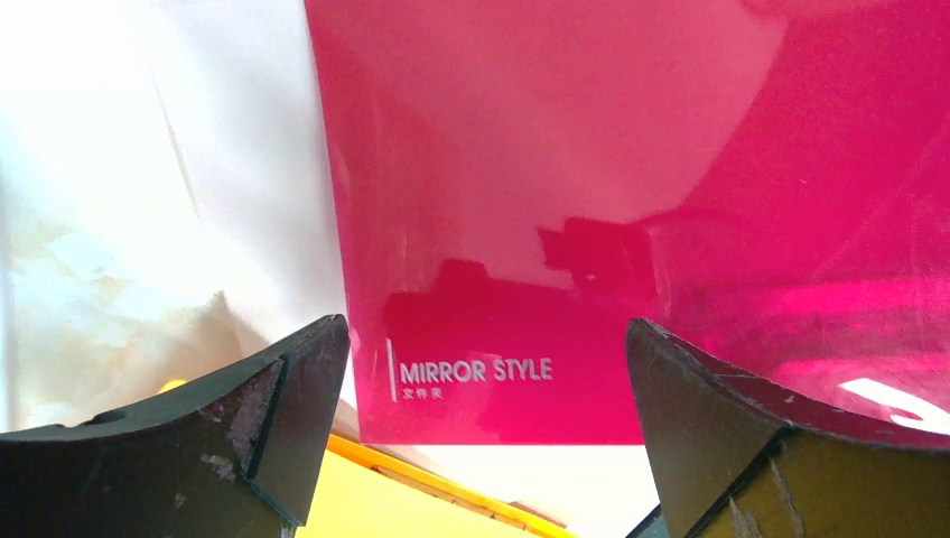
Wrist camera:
[INFO] fingertip distance (the glossy red plastic folder at 615,161): 7.3 cm
